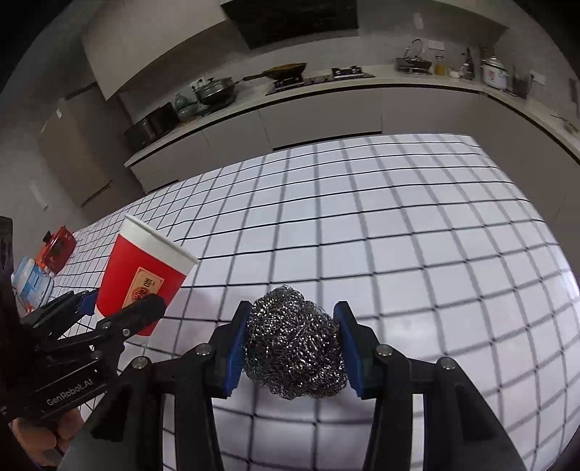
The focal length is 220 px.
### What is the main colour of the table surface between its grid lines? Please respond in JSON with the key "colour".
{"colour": "white"}

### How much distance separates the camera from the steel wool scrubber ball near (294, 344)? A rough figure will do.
approx. 9 centimetres

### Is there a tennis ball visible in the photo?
No, there is no tennis ball visible in the photo.

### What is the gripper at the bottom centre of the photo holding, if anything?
A steel wool scrubber ball

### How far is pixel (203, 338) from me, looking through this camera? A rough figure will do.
approx. 17 centimetres

